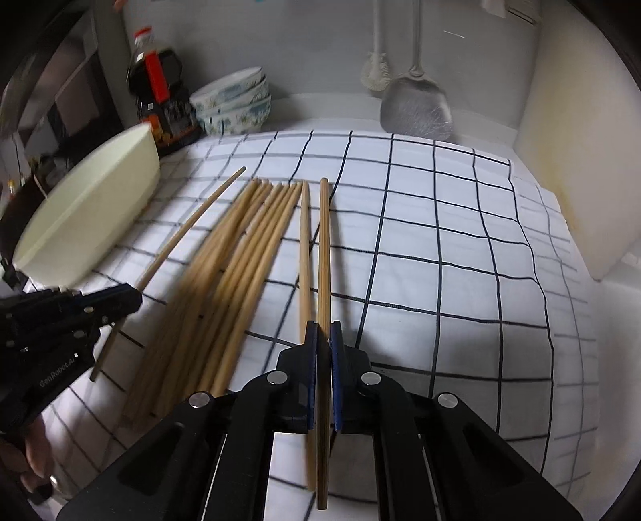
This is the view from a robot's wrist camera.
larger camera distance point (292,403) or point (198,328)	Point (198,328)
point (264,380) camera depth	72 mm
point (343,466) depth estimate	96 mm
